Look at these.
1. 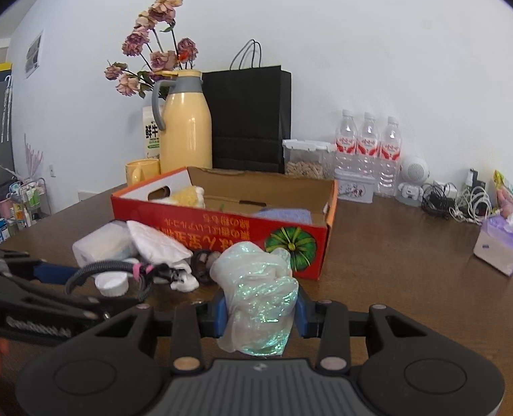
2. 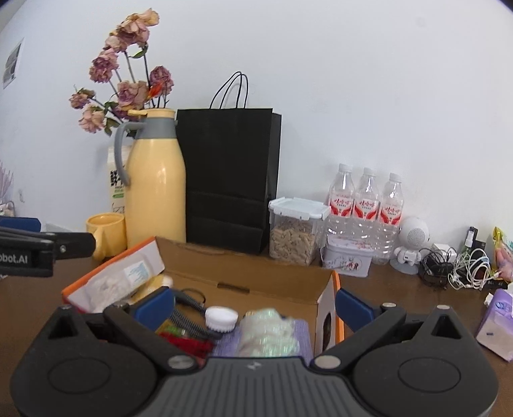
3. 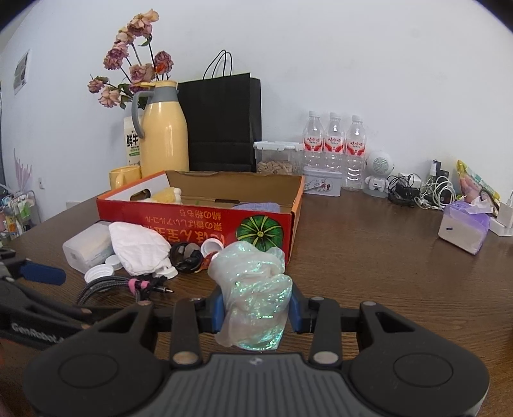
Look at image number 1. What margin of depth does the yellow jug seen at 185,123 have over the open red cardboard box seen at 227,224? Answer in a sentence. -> Along the optical axis, the yellow jug seen at 185,123 is offset behind the open red cardboard box seen at 227,224 by 0.271 metres.
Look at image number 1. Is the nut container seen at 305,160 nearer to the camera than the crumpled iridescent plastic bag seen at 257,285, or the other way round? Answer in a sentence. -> Looking at the crumpled iridescent plastic bag seen at 257,285 and the nut container seen at 305,160, the camera sits closer to the crumpled iridescent plastic bag.
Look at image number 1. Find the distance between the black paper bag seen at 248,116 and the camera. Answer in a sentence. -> The distance from the camera to the black paper bag seen at 248,116 is 0.639 metres.
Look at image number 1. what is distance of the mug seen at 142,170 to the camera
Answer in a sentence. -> Measured from the camera, the mug seen at 142,170 is 0.575 metres away.
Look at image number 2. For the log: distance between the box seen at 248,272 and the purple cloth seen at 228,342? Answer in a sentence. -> Going straight from the box seen at 248,272 to the purple cloth seen at 228,342 covers 0.160 metres.
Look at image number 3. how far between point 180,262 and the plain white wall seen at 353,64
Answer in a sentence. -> The direct distance between point 180,262 and the plain white wall seen at 353,64 works out to 0.713 metres.
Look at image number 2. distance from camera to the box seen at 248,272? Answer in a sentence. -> The box seen at 248,272 sits 0.405 metres from the camera.
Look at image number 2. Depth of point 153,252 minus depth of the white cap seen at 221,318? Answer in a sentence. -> Along the depth axis, point 153,252 lies beyond the white cap seen at 221,318 by 0.151 metres.
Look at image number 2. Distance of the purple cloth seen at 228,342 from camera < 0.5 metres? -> Yes.
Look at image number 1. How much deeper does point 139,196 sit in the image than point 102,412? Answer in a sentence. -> Relative to point 102,412, point 139,196 is further back by 0.377 metres.
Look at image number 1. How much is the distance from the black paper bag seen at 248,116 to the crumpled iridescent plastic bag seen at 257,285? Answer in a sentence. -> Going straight from the black paper bag seen at 248,116 to the crumpled iridescent plastic bag seen at 257,285 covers 0.595 metres.
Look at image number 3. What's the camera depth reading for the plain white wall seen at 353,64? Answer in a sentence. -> The camera depth at the plain white wall seen at 353,64 is 0.547 metres.
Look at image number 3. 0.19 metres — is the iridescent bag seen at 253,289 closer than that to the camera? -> Yes.
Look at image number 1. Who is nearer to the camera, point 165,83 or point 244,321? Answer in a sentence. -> Checking point 165,83 against point 244,321, the one with less depth is point 244,321.
